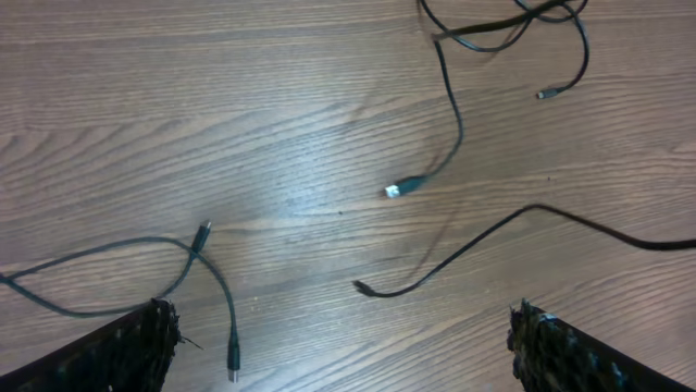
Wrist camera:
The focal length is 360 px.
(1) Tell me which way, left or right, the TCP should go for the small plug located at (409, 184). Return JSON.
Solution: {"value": "right"}
